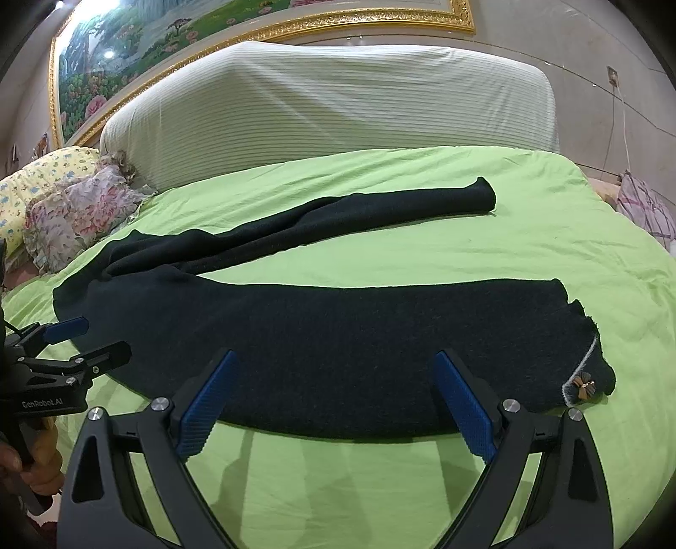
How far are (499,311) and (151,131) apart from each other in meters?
0.919

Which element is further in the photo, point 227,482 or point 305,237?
point 305,237

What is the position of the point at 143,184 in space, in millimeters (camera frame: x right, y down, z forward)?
(-624, -309, 641)

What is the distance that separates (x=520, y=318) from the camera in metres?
0.138

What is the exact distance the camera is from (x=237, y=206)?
0.414 meters

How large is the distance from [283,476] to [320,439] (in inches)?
1.15

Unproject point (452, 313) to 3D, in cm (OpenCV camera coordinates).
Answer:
(7.8, 2.3, 15.7)

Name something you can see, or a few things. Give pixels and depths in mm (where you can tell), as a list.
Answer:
- patterned cloth (646,207)
- framed painting (168,38)
- white striped headboard (338,105): 494 mm

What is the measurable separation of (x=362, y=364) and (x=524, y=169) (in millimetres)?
502

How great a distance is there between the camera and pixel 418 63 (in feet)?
1.410

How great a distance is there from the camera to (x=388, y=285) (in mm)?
212

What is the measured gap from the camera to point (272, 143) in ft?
1.868

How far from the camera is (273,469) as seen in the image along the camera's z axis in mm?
106

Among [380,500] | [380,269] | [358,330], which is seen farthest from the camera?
[380,269]

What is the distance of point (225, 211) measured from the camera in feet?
1.331

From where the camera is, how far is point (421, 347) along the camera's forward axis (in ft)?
0.478

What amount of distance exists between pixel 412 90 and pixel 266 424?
65.3cm

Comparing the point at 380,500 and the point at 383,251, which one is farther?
the point at 383,251
